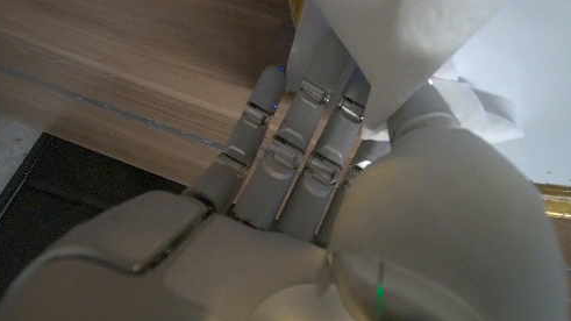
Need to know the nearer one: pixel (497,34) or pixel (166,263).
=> Pixel (166,263)
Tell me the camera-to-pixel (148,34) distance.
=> 0.193 metres
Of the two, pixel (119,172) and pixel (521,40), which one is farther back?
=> Pixel (119,172)
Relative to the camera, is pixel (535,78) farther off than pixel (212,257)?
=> Yes
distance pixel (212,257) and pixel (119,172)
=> 0.640 metres
